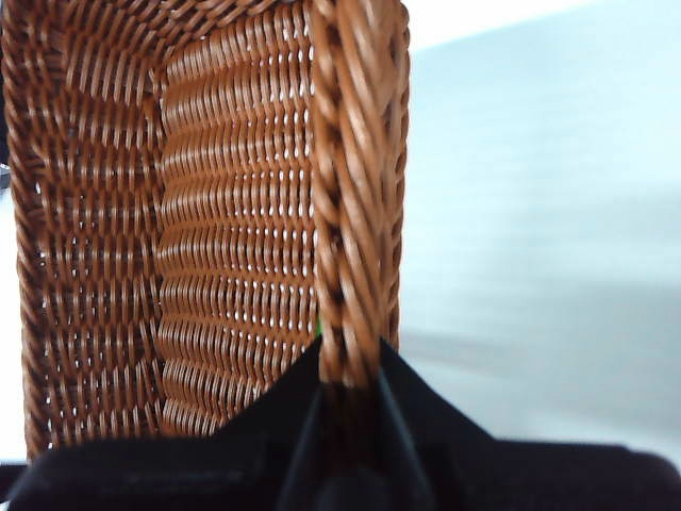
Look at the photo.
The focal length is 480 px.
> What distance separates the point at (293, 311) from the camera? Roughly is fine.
19 cm or so.
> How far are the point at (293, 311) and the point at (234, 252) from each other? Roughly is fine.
I get 4 cm.
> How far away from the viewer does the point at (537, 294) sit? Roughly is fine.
Its depth is about 26 cm.
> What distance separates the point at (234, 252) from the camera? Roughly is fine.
Close to 21 cm.
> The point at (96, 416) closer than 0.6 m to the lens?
yes
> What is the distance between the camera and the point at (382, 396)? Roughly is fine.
That's 10 cm.
